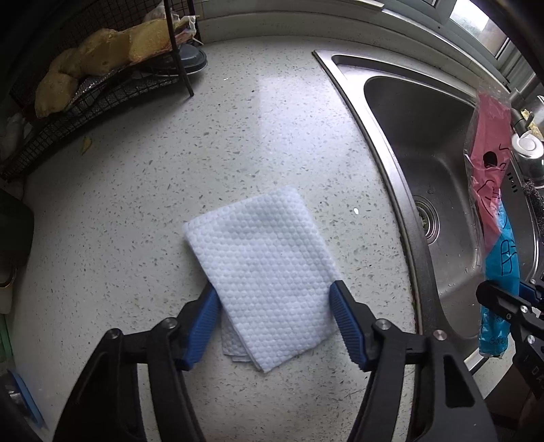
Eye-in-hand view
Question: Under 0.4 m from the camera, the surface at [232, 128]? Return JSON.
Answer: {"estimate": true}

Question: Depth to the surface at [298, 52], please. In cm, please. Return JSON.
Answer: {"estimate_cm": 23.1}

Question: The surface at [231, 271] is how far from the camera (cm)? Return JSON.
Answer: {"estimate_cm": 12.6}

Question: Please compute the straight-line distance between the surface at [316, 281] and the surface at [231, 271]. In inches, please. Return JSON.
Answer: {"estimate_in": 2.2}

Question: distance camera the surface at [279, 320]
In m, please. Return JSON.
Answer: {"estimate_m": 0.128}

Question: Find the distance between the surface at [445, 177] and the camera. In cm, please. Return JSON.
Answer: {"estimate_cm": 34.2}

